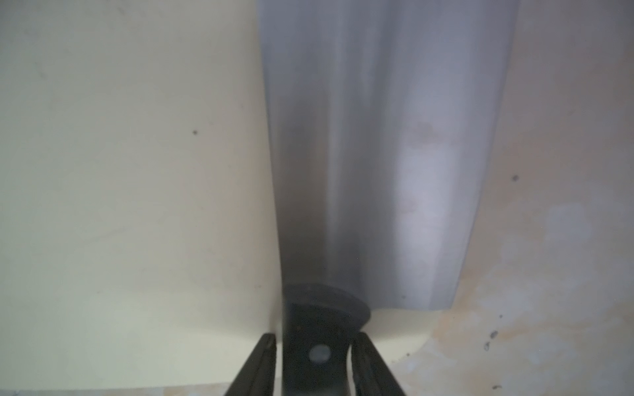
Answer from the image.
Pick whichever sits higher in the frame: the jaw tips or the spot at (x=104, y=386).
The jaw tips are higher in the frame.
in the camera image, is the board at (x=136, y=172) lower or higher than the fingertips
The board at (x=136, y=172) is higher in the camera image.
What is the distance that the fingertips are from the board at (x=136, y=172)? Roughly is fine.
Around 87 millimeters to the board at (x=136, y=172).
